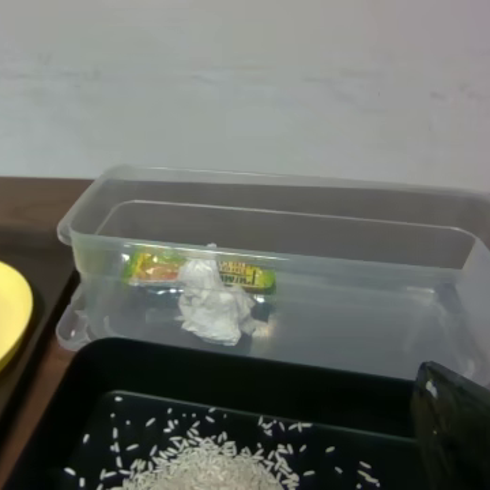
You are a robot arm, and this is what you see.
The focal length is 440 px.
<question>By how much should the gripper move forward to bring its tips level with the black tray at pixel [184, 380]? Tell me briefly.</question>
<answer>150 millimeters or so.</answer>
